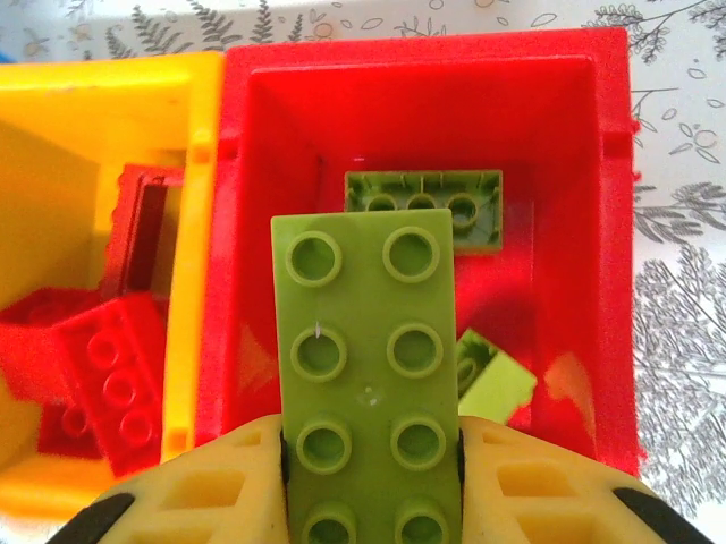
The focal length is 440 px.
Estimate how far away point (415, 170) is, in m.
0.20
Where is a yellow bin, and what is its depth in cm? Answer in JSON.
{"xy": [79, 119], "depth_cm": 17.3}
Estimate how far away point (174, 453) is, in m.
0.13
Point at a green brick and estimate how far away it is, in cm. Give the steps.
Position in the image: (364, 280)
Opposite edges: (281, 382), (455, 376)
Apparent size = sqrt((455 - 281)^2 + (382 - 376)^2) = 174 px
Real size ≈ 3.2 cm
Depth = focal length * real size / apparent size = 440 * 3.2 / 174 = 8.1 cm
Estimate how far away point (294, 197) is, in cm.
17.4
